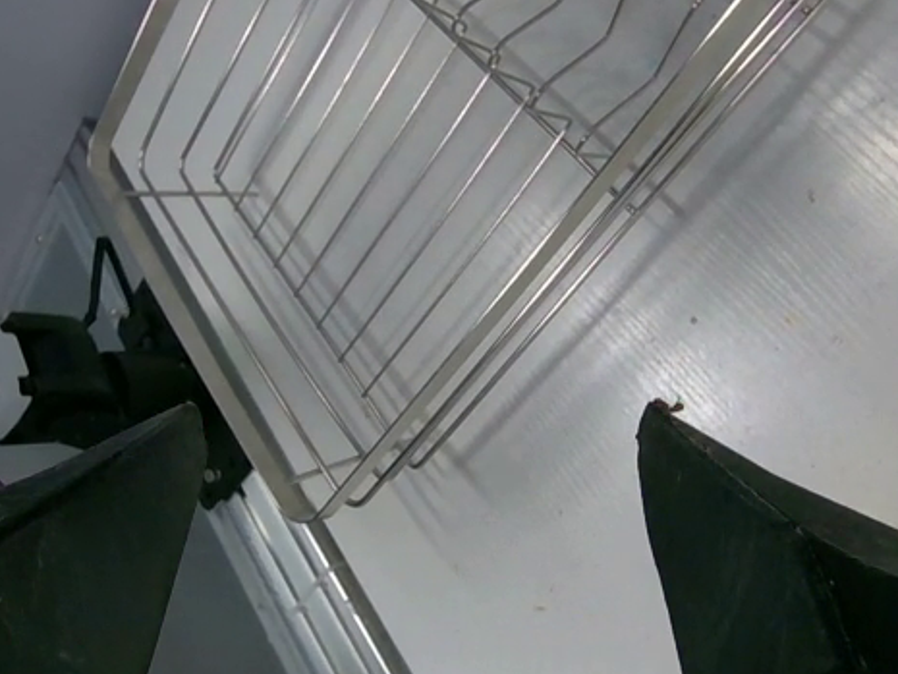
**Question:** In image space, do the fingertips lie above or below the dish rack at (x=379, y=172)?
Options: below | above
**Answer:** below

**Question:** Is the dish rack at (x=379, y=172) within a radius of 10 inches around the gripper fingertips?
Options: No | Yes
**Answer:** No

